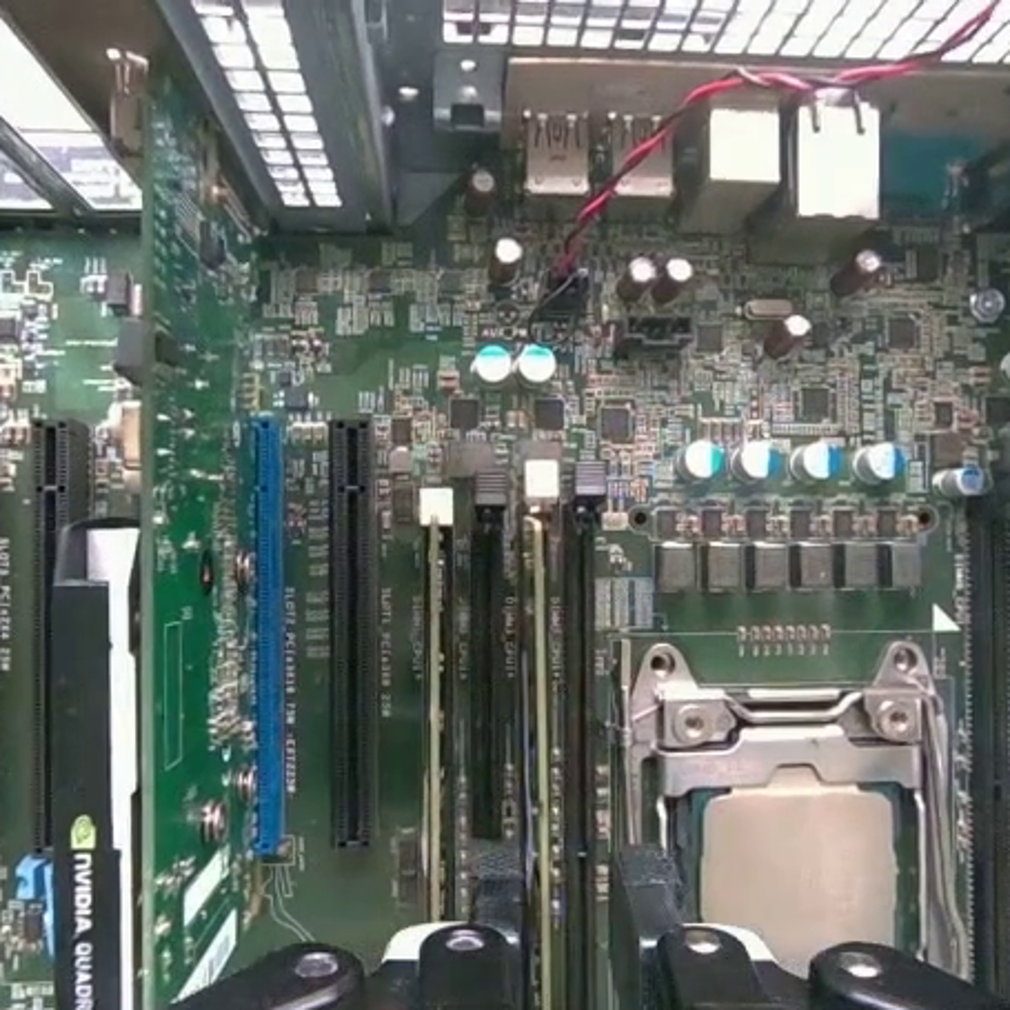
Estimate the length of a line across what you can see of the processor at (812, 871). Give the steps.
Real span ~ 4.4 cm
Opposite edges: (700, 871), (897, 871)
Apparent span = 897 - 700 = 197 px
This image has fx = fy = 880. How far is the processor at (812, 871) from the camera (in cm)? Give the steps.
Depth = focal length * real span / apparent span = 880 * 4.4 / 197 = 19.7 cm
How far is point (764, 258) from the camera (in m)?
0.197
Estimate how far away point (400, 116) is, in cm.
17.6
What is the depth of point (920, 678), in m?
0.199
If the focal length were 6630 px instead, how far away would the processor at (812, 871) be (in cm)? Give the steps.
Depth = focal length * real span / apparent span = 6630 * 4.4 / 197 = 148.1 cm
